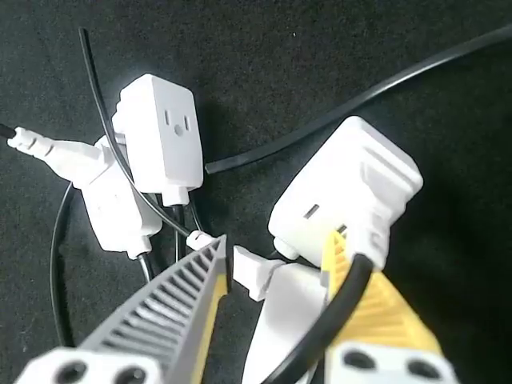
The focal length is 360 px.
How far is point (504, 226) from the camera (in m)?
0.123
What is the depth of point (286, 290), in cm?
12.6
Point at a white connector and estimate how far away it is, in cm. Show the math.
Pixel: (155, 118)
Edges: (147, 73), (168, 205)
Size in the image = sqrt((168 - 147)^2 + (205 - 73)^2) = 134 px
True size: about 5.6 cm
Distance from the camera = focal length * true size / size in the image = 360 * 5.6 / 134 = 15.0 cm
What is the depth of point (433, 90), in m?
0.141
